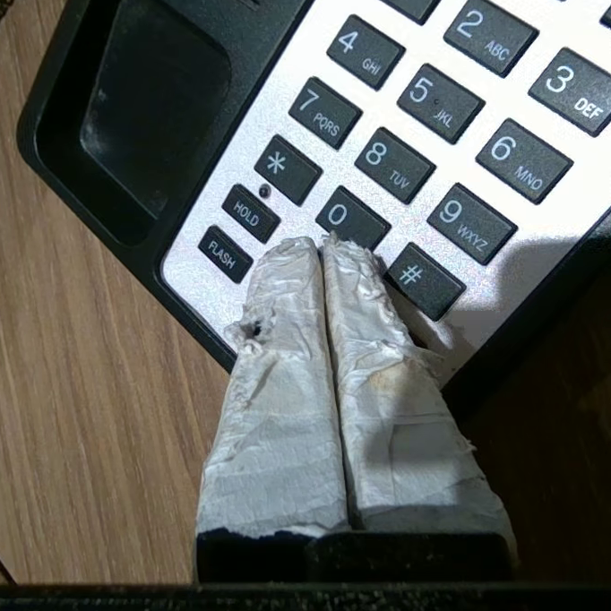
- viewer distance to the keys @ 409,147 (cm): 12.6
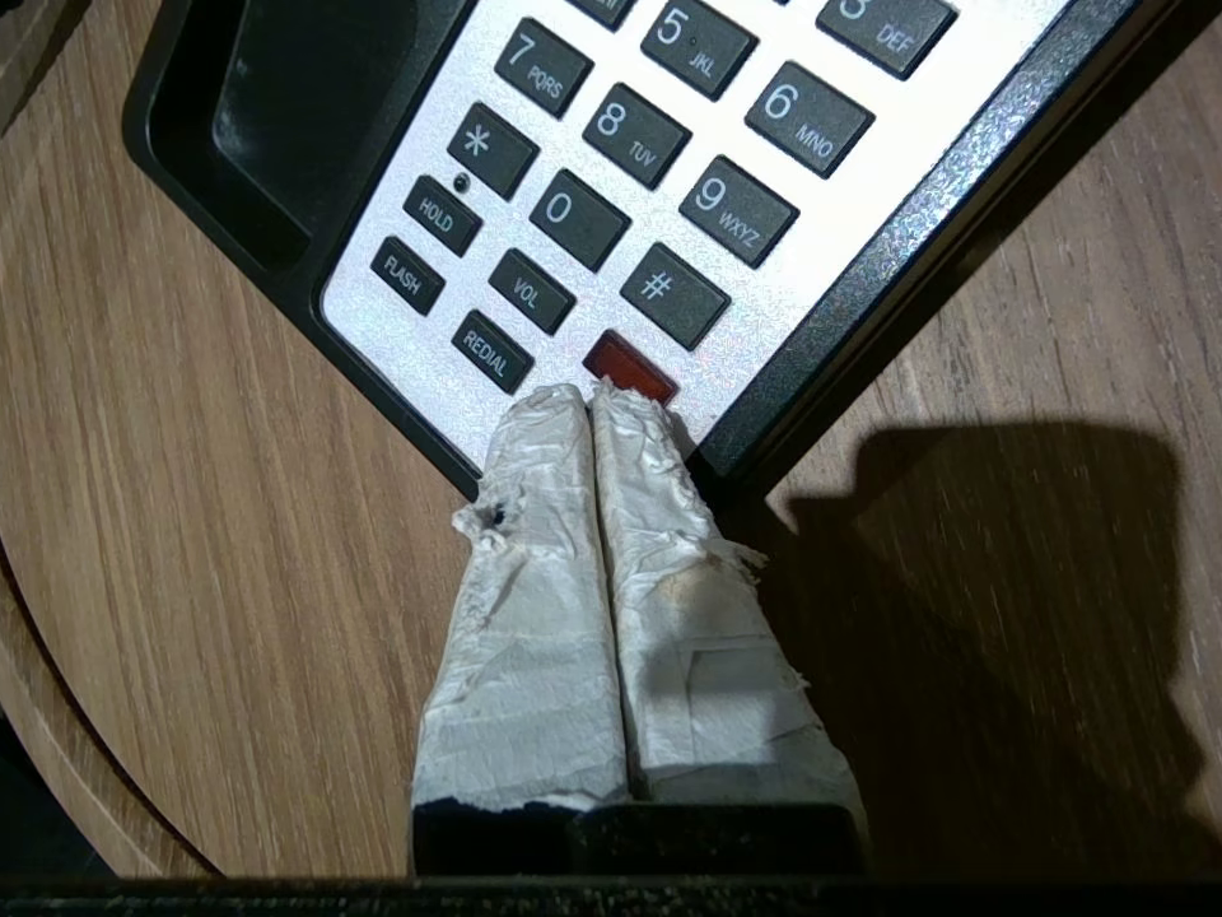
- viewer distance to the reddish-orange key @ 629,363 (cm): 13.6
